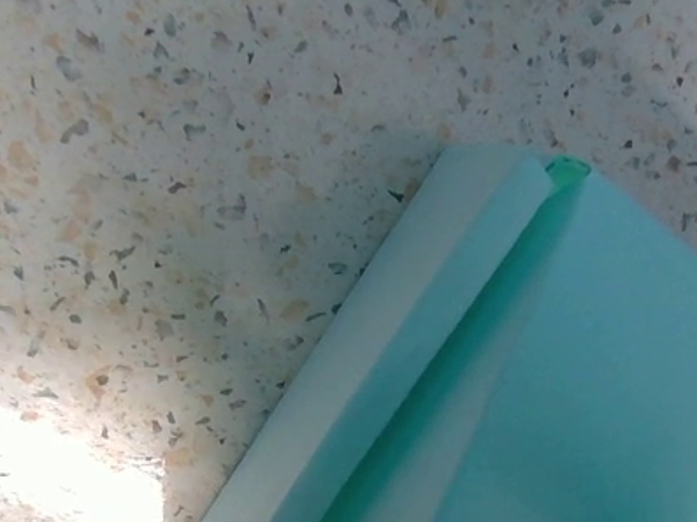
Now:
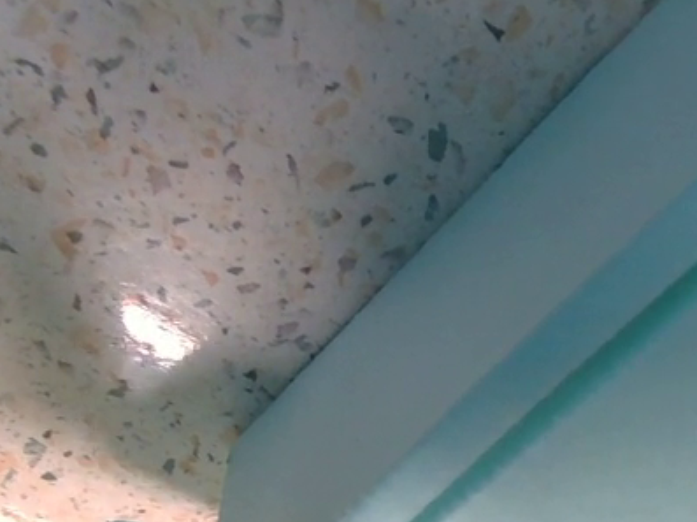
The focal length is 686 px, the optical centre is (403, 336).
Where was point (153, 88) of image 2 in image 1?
[157, 265]
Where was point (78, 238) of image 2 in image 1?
[104, 380]
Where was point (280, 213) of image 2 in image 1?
[256, 343]
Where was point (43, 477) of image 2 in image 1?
out of view
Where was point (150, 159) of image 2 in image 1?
[157, 315]
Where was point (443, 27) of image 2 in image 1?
[359, 198]
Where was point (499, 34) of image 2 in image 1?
[399, 197]
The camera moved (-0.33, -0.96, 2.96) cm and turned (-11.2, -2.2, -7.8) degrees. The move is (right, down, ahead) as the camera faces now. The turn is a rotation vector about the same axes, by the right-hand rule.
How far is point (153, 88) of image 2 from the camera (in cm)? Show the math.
Match in image 1: (157, 265)
Lens distortion: small
Without the rotation = (157, 265) rotated by (11.2, 2.2, 7.8) degrees = (198, 94)
Parallax in x = 198 - 153 = 45 px
Pixels from centre = 198 - 403 = -205 px
Depth = (focal length · move right - pixels from centre · move ahead) / parallax = (686 · (-0.33) - (-205) · 2.96) / 45 = (-226.38 - (-606.8)) / 45 = 380.42 / 45 = 8.5 cm
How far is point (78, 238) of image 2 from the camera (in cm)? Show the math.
Match in image 1: (104, 380)
Lens distortion: small
Without the rotation = (104, 380) rotated by (11.2, 2.2, 7.8) degrees = (137, 207)
Parallax in x = 137 - 78 = 59 px
Pixels from centre = 137 - 403 = -266 px
Depth = (focal length · move right - pixels from centre · move ahead) / parallax = (686 · (-0.33) - (-266) · 2.96) / 59 = (-226.38 - (-787.36)) / 59 = 560.98 / 59 = 9.5 cm
